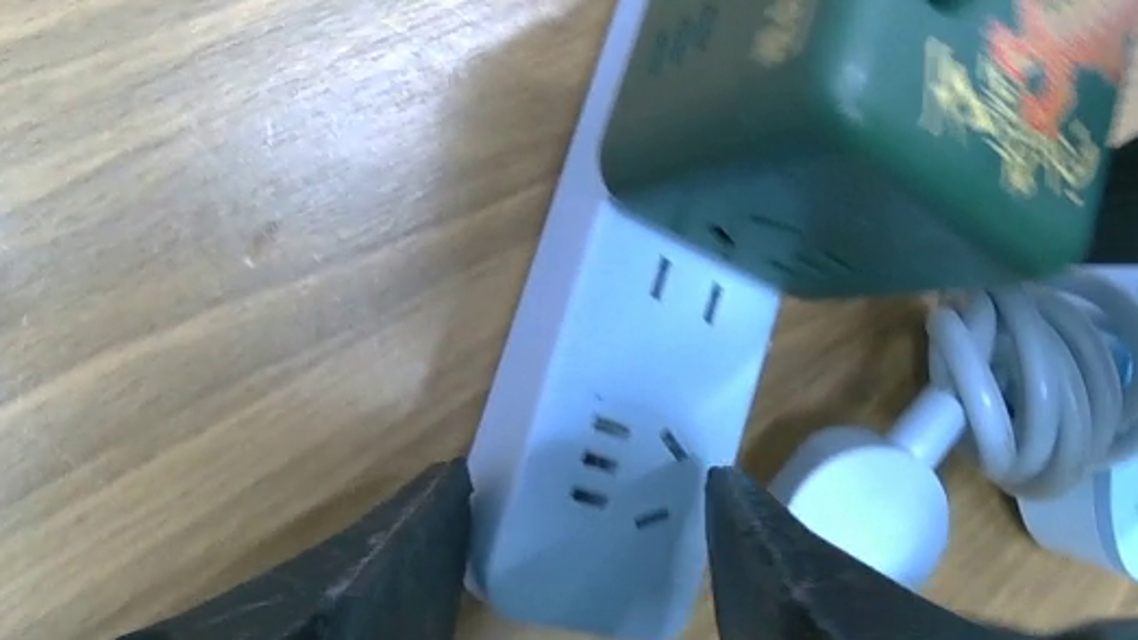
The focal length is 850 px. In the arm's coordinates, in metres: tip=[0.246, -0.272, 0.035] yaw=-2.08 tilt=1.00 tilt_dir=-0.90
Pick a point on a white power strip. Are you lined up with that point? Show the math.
White power strip: pixel (627, 375)
Spot straight below the gripper: (588, 479)
Offset right in the image ≈ 0.007 m
Offset up in the image ≈ 0.019 m
Image right, in the arm's axes = (cos(yaw), sin(yaw)) = (cos(-2.08), sin(-2.08)) = (-0.487, -0.873)
Image up, in the arm's axes = (-sin(yaw), cos(yaw)) = (0.873, -0.487)
Move = offset right · image right + offset up · image up = 0.007 · (-0.487, -0.873) + 0.019 · (0.873, -0.487) = (0.013, -0.015) m
Goal = tip + move = (0.246, -0.272) + (0.013, -0.015) = (0.259, -0.287) m
Distance to move = √(0.013² + (-0.015)²) = 0.01985 m
Lined up (within 0.02 m)? 0.01985 < 0.02, so yes
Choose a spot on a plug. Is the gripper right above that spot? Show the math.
Plug: pixel (880, 64)
Spot straight below the gripper: (588, 479)
Offset right in the image ≈ 0.007 m
Offset up in the image ≈ 0.055 m
Image right, in the arm's axes = (cos(yaw), sin(yaw)) = (cos(-2.08), sin(-2.08)) = (-0.487, -0.873)
Image up, in the arm's axes = (-sin(yaw), cos(yaw)) = (0.873, -0.487)
Move = offset right · image right + offset up · image up = 0.007 · (-0.487, -0.873) + 0.055 · (0.873, -0.487) = (0.045, -0.033) m
Goal = tip + move = (0.246, -0.272) + (0.045, -0.033) = (0.291, -0.305) m
Distance to move = √(0.045² + (-0.033)²) = 0.056 m
Lined up (within 0.02 m)? 0.056 ≥ 0.02, so no
